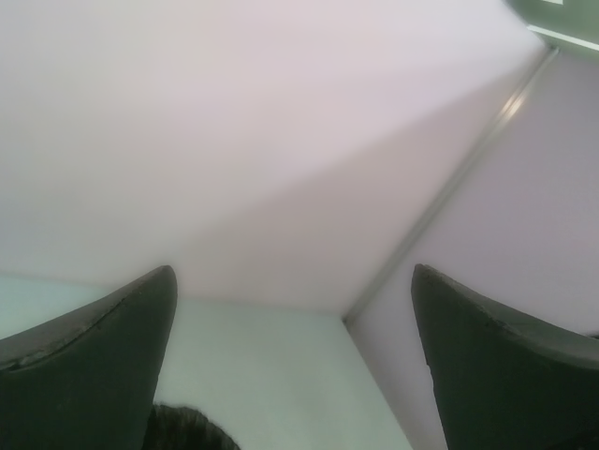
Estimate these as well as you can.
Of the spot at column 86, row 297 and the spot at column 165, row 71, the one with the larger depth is the spot at column 86, row 297.
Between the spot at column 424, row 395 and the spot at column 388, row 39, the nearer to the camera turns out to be the spot at column 388, row 39.
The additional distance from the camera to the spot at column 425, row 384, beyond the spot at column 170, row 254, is 149 mm.
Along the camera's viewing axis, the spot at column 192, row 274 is 981 mm out.
